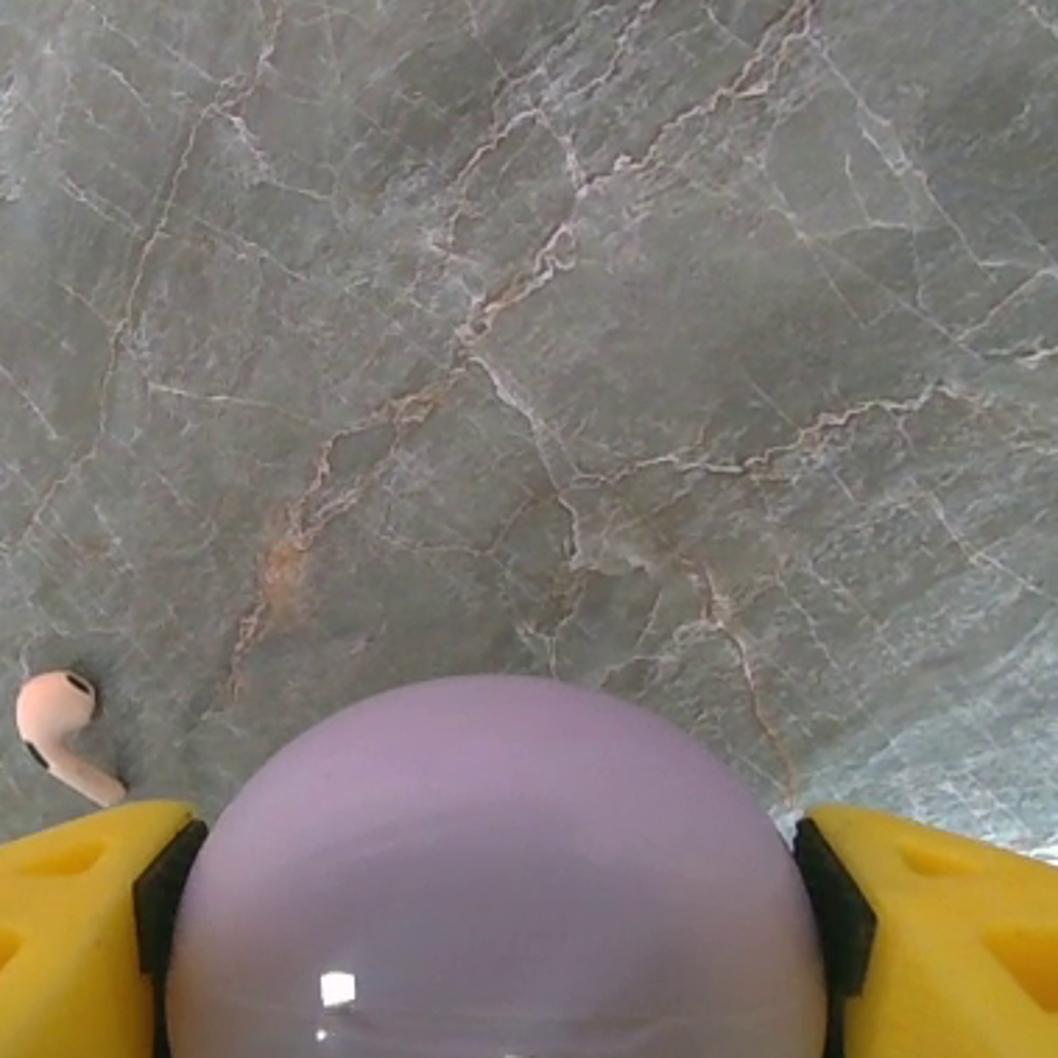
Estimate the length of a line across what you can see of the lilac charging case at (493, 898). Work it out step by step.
Real size ≈ 4.6 cm
Opposite edges: (185, 898), (805, 898)
Size in pixels = 805 − 185 = 620 px
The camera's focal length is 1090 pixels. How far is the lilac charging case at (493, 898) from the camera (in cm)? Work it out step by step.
Distance = focal length × real size / size in pixels = 1090 × 4.6 / 620 = 8.1 cm
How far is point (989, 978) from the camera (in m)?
0.06
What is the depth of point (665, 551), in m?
0.18
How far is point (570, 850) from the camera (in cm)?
7.4
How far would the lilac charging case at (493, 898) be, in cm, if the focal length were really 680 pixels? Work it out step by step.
Distance = focal length × real size / size in pixels = 680 × 4.6 / 620 = 5.0 cm
